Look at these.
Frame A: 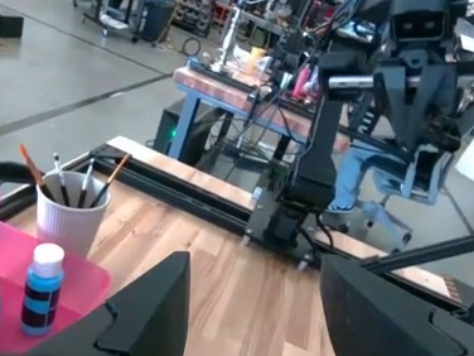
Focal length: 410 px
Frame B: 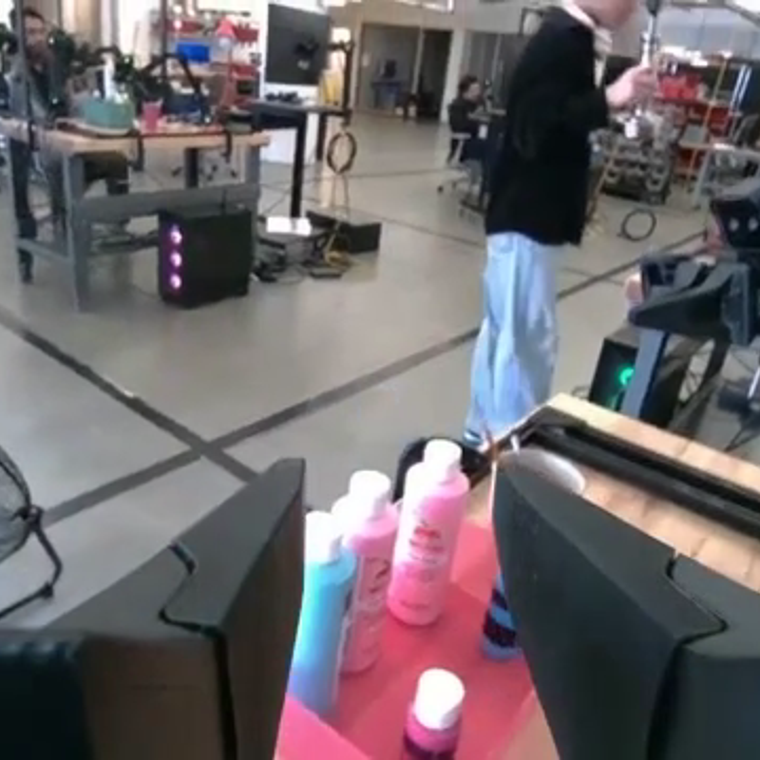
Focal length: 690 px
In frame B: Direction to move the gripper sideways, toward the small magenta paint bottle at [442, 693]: right.
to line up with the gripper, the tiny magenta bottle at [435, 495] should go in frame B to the left.
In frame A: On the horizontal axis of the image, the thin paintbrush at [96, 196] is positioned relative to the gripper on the left.
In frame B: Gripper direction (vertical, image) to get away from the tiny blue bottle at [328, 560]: up.
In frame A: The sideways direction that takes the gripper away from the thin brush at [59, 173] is right.
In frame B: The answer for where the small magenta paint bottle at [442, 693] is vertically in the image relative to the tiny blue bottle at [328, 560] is down.
